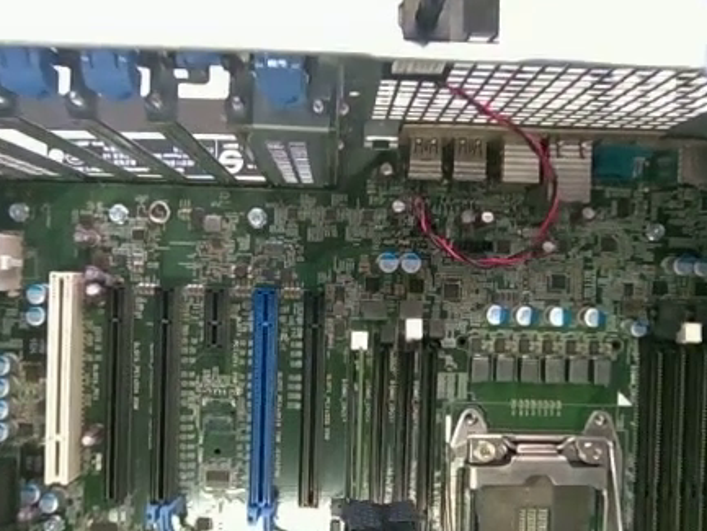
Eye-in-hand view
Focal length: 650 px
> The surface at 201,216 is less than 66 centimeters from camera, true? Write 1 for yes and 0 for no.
1
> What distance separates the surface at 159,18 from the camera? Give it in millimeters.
about 125 millimeters
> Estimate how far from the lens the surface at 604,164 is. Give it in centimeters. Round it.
about 27 centimeters
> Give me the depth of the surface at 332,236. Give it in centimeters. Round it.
about 28 centimeters
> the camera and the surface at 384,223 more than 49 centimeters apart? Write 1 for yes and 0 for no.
0
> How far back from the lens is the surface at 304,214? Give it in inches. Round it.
about 11 inches
